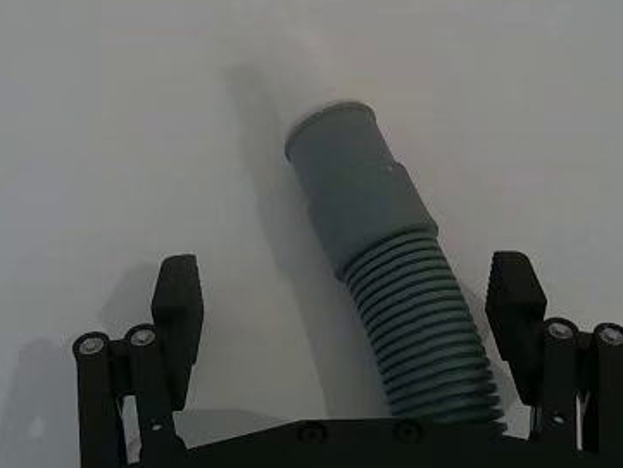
Which of pixel 309,434 or the smooth cuff at 349,151 is the shorter distance from the camera?
Pixel 309,434.
Any idea how far the smooth cuff at 349,151 is from pixel 183,208 in cm?
Roughly 4.9cm.
At what distance from the camera does pixel 515,284 appear in cm?
Roughly 15.4cm.
How much distance separates the camera from pixel 232,194 in cm?
Roughly 18.0cm.
